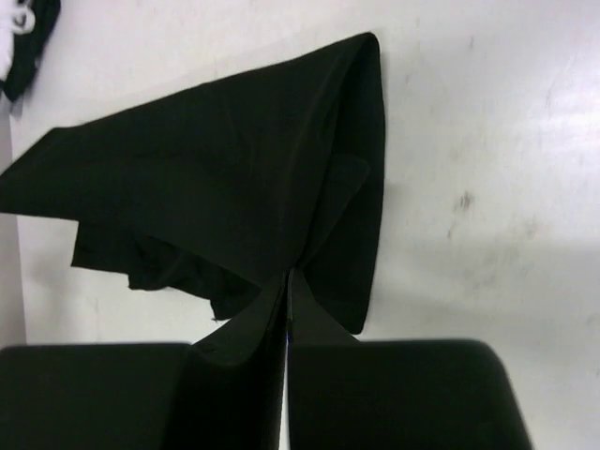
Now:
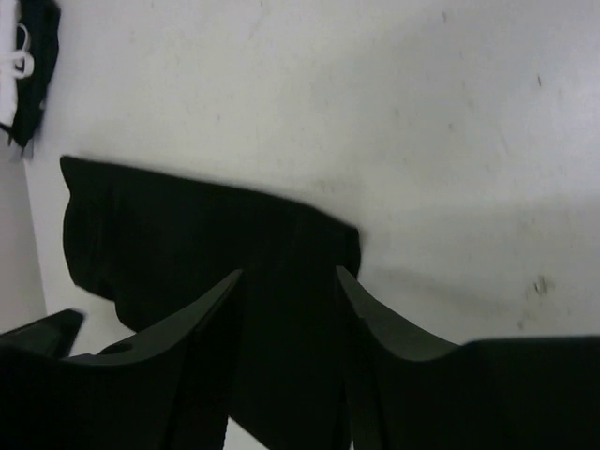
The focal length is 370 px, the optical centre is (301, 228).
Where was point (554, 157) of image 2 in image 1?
[479, 101]
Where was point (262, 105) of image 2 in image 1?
[256, 63]
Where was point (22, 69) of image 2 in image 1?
[21, 25]
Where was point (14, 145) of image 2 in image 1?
[4, 99]
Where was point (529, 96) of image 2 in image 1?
[464, 54]
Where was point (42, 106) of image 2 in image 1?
[37, 64]
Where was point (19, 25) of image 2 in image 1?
out of view
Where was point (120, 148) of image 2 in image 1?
[117, 104]
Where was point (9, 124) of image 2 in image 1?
[3, 78]
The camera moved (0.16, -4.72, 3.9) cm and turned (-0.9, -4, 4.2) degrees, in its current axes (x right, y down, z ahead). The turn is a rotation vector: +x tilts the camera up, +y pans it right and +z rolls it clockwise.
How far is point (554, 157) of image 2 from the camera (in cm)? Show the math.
In image 1: (479, 101)
Lens distortion: small
Without the rotation = (479, 101) rotated by (0.9, 4, -4.2) degrees = (503, 75)
Parallax in y = 75 - 157 = -82 px
Pixels from centre = 75 - 228 = -153 px
Depth = (focal length * move down - pixels from centre * move ahead) / parallax = (370 * (-4.72) - (-153) * 3.9) / (-82) = (-1746.4 - (-596.7)) / (-82) = -1149.7 / (-82) = 14.0 cm
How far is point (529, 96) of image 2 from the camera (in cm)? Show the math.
In image 1: (464, 54)
Lens distortion: small
Without the rotation = (464, 54) rotated by (0.9, 4, -4.2) degrees = (483, 28)
Parallax in y = 28 - 96 = -68 px
Pixels from centre = 28 - 228 = -200 px
Depth = (focal length * move down - pixels from centre * move ahead) / parallax = (370 * (-4.72) - (-200) * 3.9) / (-68) = (-1746.4 - (-780)) / (-68) = -966.4 / (-68) = 14.2 cm
